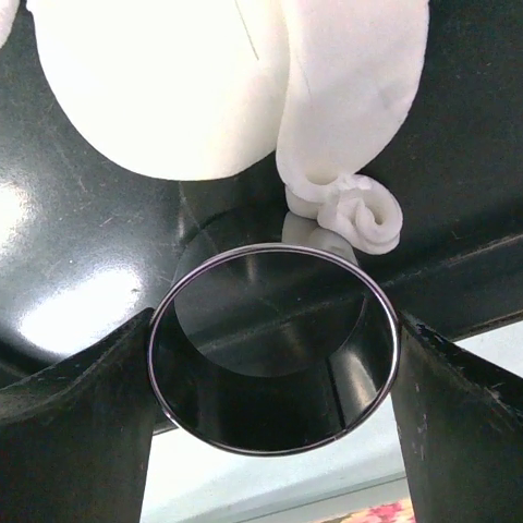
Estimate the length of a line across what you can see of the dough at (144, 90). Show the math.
Real size ~ 5.5 cm
Edge pixels: (52, 90), (284, 90)
Size in pixels = 284 - 52 = 232 px
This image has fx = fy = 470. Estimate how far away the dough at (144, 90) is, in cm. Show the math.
Depth = focal length * real size / size in pixels = 470 * 5.5 / 232 = 11.1 cm
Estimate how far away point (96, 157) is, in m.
0.129
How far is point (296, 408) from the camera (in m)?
0.150
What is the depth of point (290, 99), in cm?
11.4
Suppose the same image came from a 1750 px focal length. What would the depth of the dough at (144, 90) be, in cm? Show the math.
Depth = focal length * real size / size in pixels = 1750 * 5.5 / 232 = 41.5 cm
